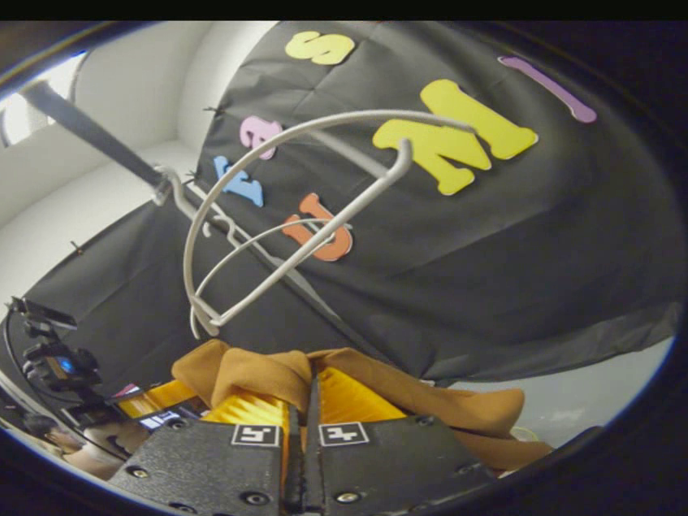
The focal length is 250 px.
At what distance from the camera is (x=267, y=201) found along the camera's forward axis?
0.84 metres

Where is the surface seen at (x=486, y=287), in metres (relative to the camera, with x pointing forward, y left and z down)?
(0.685, -0.471, 0.085)

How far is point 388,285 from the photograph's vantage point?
32.62 inches

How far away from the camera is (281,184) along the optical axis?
0.79 meters

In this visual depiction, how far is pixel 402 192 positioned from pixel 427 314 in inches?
18.98

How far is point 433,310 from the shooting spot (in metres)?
0.81

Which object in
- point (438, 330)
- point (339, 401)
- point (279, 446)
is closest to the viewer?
point (279, 446)

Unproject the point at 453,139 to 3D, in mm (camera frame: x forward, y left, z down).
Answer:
(459, -279, -329)

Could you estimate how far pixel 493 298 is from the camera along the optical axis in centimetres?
69.0

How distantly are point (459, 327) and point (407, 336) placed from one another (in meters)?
0.22

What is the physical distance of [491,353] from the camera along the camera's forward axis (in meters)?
0.78

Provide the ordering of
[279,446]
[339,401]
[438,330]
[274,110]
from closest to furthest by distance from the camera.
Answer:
1. [279,446]
2. [339,401]
3. [274,110]
4. [438,330]

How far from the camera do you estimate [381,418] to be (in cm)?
7.7

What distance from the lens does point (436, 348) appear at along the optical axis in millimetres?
876

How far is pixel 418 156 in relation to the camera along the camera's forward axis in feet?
1.82

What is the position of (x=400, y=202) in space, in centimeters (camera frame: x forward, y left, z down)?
(68.1, -16.6, -18.3)

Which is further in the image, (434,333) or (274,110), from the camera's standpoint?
(434,333)

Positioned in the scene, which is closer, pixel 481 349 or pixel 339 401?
pixel 339 401

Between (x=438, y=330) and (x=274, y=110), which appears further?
(x=438, y=330)

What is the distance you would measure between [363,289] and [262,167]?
60.5 cm

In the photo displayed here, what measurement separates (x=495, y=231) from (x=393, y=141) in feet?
1.26

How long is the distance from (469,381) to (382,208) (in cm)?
92.3

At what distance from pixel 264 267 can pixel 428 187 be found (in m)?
0.67
